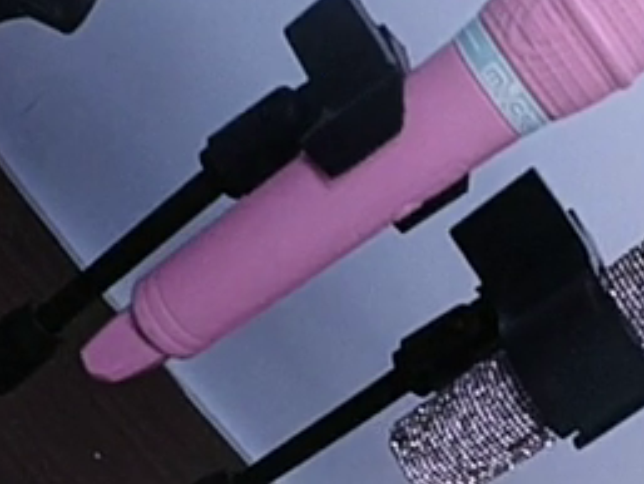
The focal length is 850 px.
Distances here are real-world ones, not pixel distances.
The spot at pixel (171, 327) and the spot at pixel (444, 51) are 119 millimeters apart.
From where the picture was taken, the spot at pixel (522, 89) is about 216 millimeters away.
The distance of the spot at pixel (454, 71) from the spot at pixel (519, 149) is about 393 millimeters.
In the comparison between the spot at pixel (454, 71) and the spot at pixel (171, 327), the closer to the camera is the spot at pixel (454, 71).
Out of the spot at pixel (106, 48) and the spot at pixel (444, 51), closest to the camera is the spot at pixel (444, 51).
